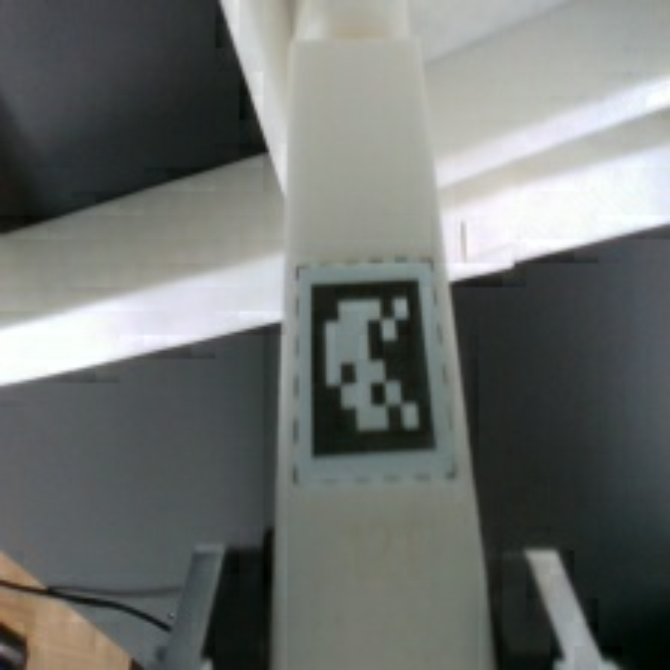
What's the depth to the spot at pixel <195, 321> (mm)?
Approximately 172 mm.
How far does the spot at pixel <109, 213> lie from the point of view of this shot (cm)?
Close to 18.4 cm.
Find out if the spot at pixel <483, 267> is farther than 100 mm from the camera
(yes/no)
Yes.
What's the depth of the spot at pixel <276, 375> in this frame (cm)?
The camera is 24.4 cm from the spot at pixel <276, 375>.
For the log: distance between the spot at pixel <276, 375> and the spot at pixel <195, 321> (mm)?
That's roughly 76 mm.
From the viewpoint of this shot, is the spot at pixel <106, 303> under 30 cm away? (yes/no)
Yes.
